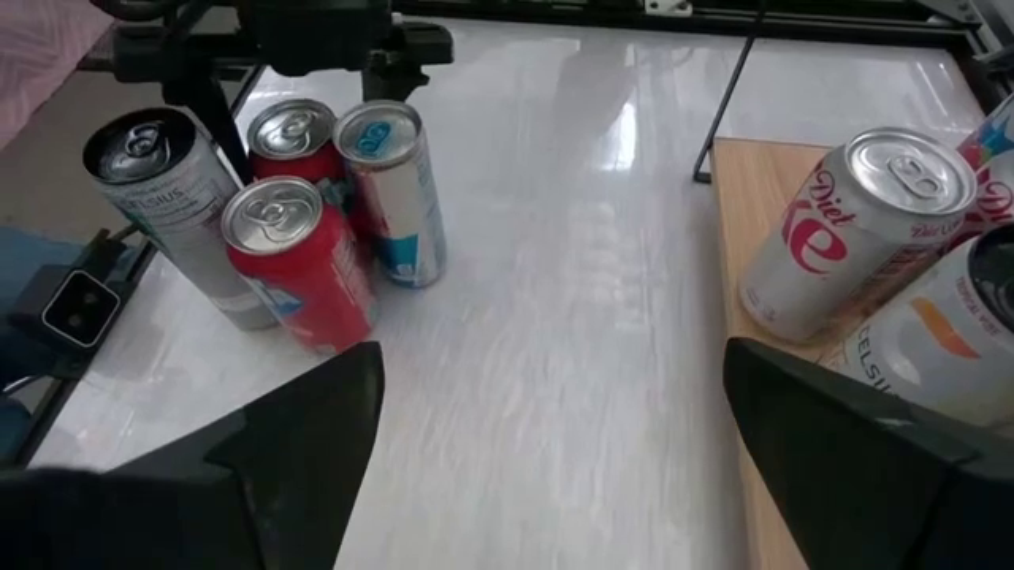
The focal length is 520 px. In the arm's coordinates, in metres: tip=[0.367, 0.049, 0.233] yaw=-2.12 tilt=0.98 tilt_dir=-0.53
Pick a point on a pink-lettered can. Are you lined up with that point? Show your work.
Pink-lettered can: at (838, 238)
Going straight down, the gripper lands at: (530, 549)
Gap right in the picture ≈ 0.144 m
Gap up in the picture ≈ 0.109 m
Picture right, in the arm's axes = (cos(yaw), sin(yaw)) = (cos(-2.12), sin(-2.12)) = (-0.522, -0.853)
Picture up, in the arm's axes = (-sin(yaw), cos(yaw)) = (0.853, -0.522)
Move = gap right × picture right + gap up × picture up = 0.144 × (-0.522, -0.853) + 0.109 × (0.853, -0.522) = (0.018, -0.180) m
New position = tip + move = (0.367, 0.049) + (0.018, -0.180) = (0.385, -0.131) m
Length of the move = √(0.018² + (-0.180)²) = 0.181 m
Lined up (within 0.02 m)? 0.181 ≥ 0.02, so no
